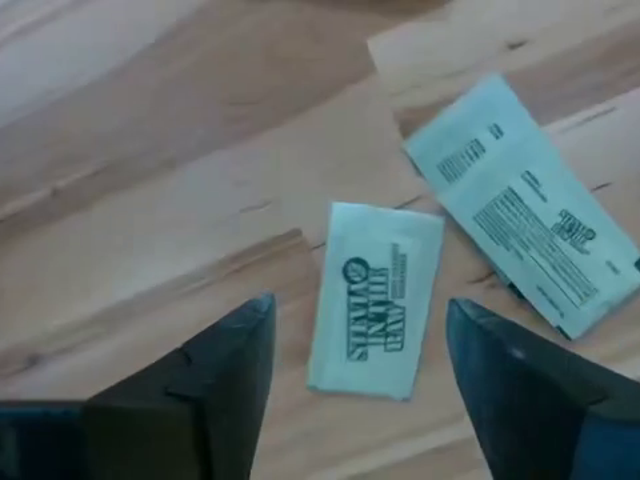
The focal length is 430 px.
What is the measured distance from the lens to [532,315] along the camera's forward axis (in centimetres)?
13.5

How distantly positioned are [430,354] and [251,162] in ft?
0.274

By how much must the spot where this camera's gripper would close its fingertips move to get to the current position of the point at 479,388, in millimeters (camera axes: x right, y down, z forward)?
(25, 14, -11)

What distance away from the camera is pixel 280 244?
0.449ft

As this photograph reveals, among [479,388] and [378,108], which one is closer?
[479,388]

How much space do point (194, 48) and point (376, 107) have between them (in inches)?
2.25

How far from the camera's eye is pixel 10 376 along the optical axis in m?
0.149

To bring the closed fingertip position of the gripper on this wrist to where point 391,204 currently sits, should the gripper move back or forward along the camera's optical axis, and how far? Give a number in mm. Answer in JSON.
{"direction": "forward", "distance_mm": 24}

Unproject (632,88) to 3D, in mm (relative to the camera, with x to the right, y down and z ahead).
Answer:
(91, -44, 124)

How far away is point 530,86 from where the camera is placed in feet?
0.411

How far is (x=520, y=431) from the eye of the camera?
8.0 centimetres

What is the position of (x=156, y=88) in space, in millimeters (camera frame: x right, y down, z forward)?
(-49, -46, 132)

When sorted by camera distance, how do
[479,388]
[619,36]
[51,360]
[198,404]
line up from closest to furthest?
[198,404], [479,388], [619,36], [51,360]

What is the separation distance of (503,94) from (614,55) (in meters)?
0.033

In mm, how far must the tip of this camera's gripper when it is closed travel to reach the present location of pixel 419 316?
34

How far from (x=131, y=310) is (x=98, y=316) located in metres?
0.012

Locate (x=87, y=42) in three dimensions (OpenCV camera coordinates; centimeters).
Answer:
(-7.0, -6.0, 13.1)

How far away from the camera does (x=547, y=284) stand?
133 mm

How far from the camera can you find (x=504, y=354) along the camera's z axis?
85 millimetres

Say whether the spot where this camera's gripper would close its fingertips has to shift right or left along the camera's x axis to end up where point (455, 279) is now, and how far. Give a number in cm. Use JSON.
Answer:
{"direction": "right", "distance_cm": 3.0}

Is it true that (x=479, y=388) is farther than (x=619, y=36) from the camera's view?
No

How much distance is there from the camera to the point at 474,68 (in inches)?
4.94

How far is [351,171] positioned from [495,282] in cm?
5.7

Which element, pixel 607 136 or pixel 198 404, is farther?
pixel 607 136

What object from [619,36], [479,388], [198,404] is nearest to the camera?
[198,404]

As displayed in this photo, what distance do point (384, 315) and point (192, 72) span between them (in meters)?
0.095

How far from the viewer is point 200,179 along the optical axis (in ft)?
0.443
